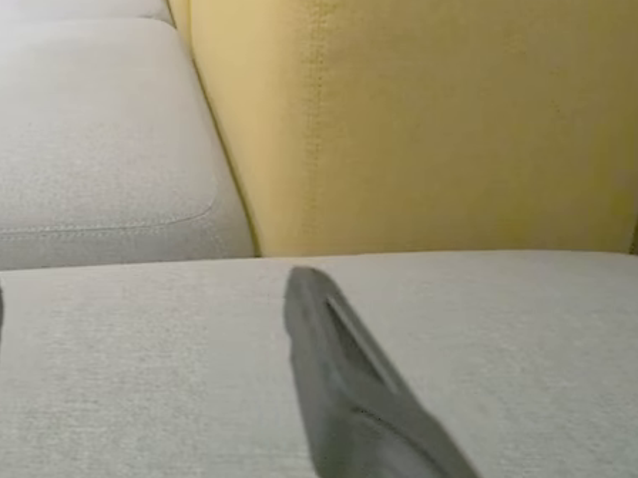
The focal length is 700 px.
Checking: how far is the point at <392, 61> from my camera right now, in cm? 55.6
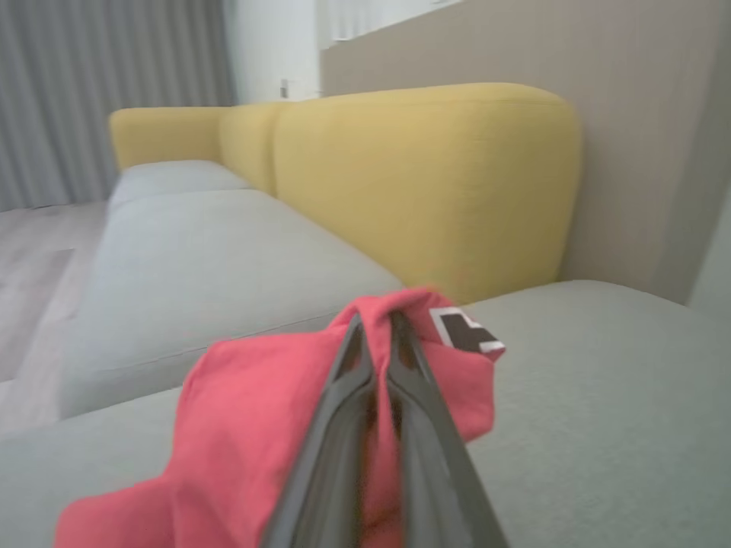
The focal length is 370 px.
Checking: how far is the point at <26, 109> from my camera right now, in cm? 272.4
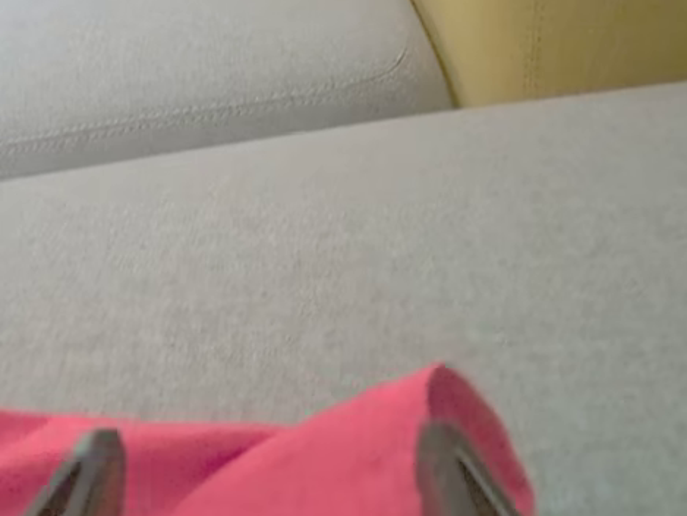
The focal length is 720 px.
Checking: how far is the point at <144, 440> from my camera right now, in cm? 17.9
